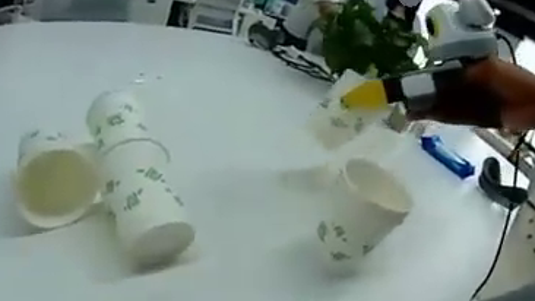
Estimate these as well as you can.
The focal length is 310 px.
The distance between the lens and the paper cup at [347, 222] is ten inches.
